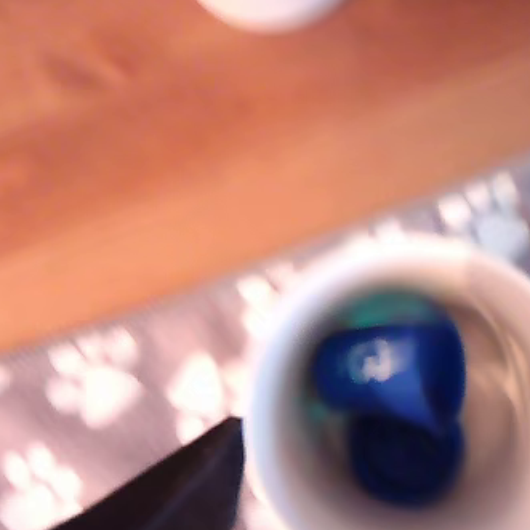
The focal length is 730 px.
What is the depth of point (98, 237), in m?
0.27
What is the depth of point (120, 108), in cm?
28.2
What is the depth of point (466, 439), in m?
0.24
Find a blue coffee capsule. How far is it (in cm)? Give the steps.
Location: (405, 465)
Edge pixels: (350, 457), (460, 467)
Size in the image = sqrt((460 - 350)^2 + (467 - 457)^2) = 110 px
Physical size: about 3.7 cm
Depth = focal length * physical size / size in the image = 730 * 3.7 / 110 = 24.6 cm
